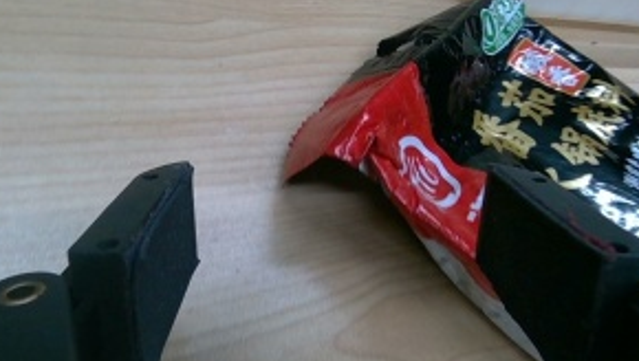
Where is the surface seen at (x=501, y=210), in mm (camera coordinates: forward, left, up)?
(94, -35, -6)

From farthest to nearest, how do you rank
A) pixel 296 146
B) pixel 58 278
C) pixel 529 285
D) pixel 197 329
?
pixel 296 146, pixel 197 329, pixel 529 285, pixel 58 278

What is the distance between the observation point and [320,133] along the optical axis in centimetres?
14.2

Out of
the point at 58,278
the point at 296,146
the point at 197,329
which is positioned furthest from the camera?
the point at 296,146

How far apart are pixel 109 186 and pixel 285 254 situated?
2.16 inches

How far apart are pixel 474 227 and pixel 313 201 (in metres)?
0.050

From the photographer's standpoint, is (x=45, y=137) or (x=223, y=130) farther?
(x=223, y=130)

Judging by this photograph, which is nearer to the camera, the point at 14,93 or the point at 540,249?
the point at 540,249

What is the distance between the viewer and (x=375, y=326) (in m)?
0.139

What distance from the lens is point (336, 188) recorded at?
0.531 ft

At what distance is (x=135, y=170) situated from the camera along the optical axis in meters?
0.140

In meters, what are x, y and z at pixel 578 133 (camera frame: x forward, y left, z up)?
(0.183, -0.096, 0.018)

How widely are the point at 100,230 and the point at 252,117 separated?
0.101 m

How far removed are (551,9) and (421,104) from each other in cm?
15.1

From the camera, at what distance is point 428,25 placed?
0.192 m

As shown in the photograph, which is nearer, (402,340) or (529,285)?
(529,285)

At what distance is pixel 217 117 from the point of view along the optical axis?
161mm

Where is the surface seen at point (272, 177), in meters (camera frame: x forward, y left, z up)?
(0.156, 0.016, 0.001)

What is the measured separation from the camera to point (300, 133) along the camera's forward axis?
0.156 meters

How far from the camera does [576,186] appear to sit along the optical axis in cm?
17.0

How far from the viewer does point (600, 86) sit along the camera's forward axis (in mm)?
196

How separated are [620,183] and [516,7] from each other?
83 millimetres

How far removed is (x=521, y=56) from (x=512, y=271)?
0.137 metres
